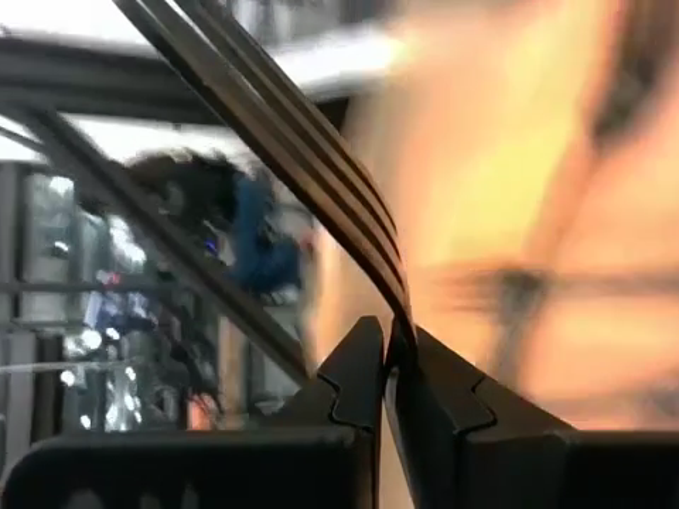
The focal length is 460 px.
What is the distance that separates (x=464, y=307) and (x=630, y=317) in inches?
3.44

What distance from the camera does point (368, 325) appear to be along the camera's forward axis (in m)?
0.100

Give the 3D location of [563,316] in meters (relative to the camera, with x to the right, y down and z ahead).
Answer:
(0.088, 0.024, 0.179)

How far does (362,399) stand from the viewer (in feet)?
0.217

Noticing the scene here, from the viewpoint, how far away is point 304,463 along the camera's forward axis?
35mm

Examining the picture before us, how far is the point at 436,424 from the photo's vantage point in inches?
2.67

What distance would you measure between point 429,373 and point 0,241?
13.248 ft

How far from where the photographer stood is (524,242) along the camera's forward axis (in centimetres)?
19.7

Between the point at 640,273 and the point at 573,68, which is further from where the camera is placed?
the point at 573,68

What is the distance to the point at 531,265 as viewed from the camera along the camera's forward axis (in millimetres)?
193

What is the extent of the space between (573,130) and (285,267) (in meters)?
2.135

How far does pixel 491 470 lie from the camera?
0.049 metres

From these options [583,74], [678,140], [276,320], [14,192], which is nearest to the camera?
[678,140]

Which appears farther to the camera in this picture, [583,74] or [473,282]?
[473,282]

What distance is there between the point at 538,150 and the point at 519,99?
0.088ft

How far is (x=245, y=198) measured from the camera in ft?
6.998

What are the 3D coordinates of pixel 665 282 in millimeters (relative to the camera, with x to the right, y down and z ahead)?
(101, 9, 140)

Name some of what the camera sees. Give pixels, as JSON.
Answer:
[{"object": "black fork", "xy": [313, 157]}]
